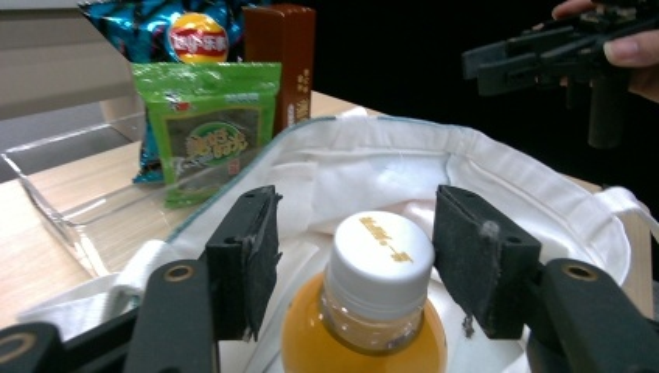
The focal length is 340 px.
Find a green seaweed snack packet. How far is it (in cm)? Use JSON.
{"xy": [209, 100], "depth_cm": 28.2}
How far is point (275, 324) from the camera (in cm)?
24.1
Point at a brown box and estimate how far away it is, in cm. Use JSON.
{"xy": [280, 24], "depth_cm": 29.8}
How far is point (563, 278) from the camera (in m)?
0.061
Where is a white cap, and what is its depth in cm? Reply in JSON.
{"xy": [383, 252], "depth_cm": 8.2}
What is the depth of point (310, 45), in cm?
34.2
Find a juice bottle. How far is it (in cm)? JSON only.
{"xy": [362, 322], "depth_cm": 8.4}
